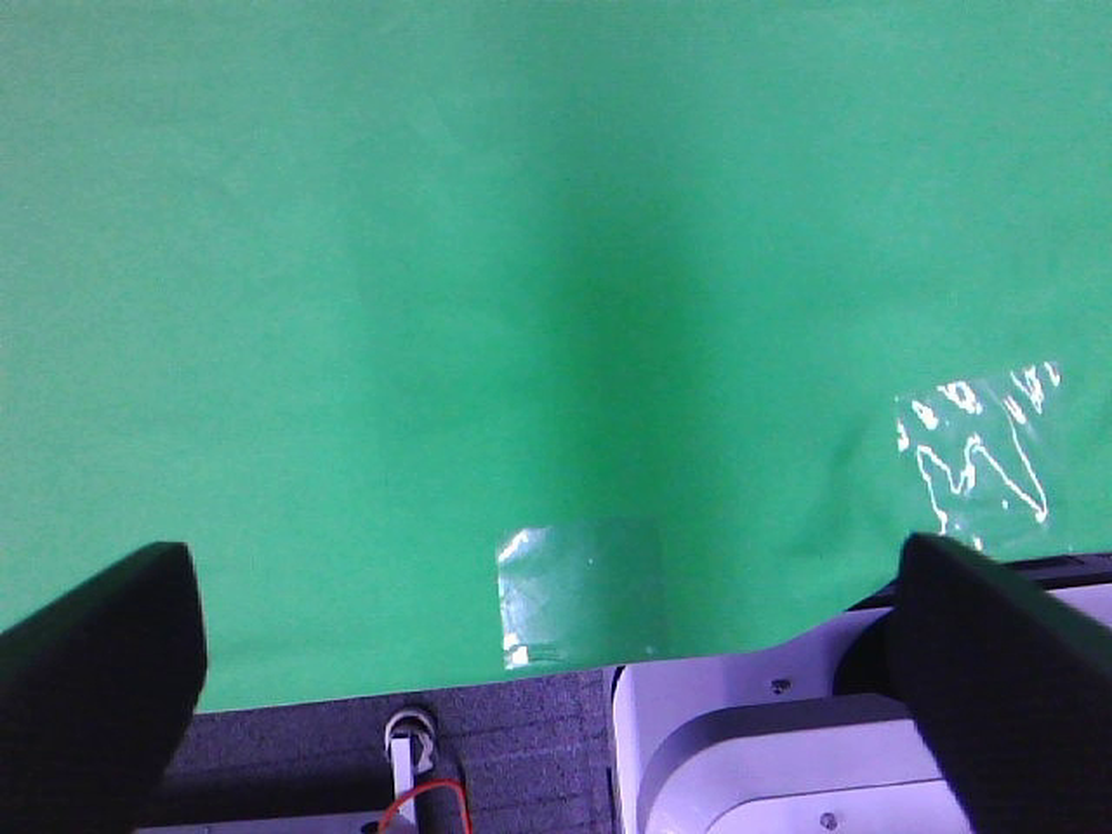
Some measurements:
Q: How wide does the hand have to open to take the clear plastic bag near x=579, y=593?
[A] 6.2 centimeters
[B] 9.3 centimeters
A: [A] 6.2 centimeters
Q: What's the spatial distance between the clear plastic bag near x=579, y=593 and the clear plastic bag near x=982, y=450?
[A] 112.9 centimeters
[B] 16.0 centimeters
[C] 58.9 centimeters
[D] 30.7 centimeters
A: [B] 16.0 centimeters
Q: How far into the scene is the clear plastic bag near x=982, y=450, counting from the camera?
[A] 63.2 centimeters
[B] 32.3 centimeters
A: [B] 32.3 centimeters
